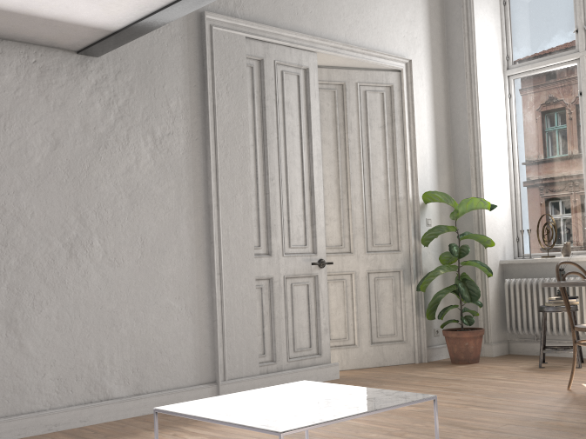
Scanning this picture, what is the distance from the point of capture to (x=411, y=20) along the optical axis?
7555mm

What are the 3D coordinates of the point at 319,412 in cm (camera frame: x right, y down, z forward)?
(10, 75, 297)

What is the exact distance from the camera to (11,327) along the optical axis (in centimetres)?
485

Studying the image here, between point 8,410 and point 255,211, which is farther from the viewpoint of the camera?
point 255,211

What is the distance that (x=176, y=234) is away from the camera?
5.65m

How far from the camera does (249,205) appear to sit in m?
6.09

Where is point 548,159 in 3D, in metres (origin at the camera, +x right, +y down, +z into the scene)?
(2.54, -0.60, 7.54)

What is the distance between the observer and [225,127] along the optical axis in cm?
600

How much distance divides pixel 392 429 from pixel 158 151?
8.49 ft

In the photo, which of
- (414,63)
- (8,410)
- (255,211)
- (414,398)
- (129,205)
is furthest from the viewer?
(414,63)

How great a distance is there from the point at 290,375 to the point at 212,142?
195 centimetres

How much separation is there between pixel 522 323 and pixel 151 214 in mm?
3820

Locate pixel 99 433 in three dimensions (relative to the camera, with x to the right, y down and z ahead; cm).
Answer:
(-118, 131, 481)

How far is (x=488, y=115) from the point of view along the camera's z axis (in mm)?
7666

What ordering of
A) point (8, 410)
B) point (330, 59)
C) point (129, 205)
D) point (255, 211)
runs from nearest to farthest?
point (8, 410) → point (129, 205) → point (255, 211) → point (330, 59)

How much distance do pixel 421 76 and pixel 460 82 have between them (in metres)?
0.45

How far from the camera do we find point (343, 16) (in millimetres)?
6939

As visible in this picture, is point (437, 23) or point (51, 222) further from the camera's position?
point (437, 23)

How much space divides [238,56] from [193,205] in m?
1.28

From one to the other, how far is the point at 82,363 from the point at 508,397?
2861mm

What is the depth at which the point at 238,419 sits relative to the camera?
115 inches

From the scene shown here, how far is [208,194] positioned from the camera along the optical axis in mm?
5850

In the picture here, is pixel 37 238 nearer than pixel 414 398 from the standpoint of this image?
No
